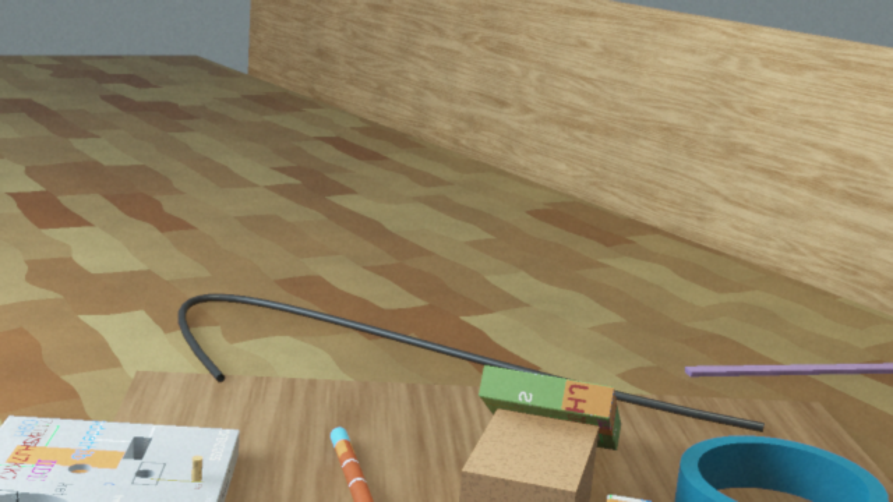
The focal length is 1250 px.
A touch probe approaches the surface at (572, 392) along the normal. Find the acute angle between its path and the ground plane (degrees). 32
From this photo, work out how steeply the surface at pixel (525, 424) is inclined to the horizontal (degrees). 0
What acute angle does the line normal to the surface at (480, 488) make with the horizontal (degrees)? 0
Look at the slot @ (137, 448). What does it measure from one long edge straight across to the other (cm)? 1
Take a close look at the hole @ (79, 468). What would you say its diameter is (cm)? 1
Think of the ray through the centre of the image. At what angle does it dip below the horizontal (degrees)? 16
